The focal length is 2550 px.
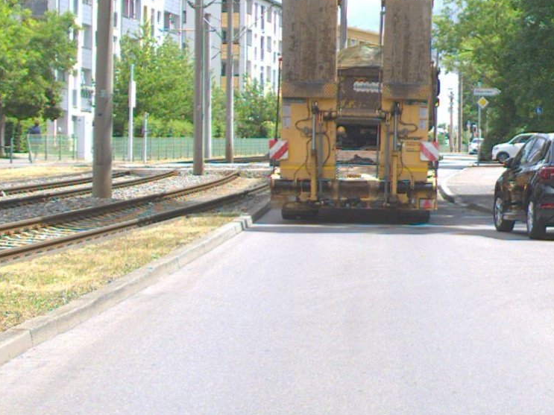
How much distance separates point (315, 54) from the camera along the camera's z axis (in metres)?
38.1

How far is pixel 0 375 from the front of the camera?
51.2 ft

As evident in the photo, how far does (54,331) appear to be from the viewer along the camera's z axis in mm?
17779

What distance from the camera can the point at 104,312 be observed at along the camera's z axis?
1982 cm

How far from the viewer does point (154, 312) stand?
2090cm

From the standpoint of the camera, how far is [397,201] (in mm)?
38314
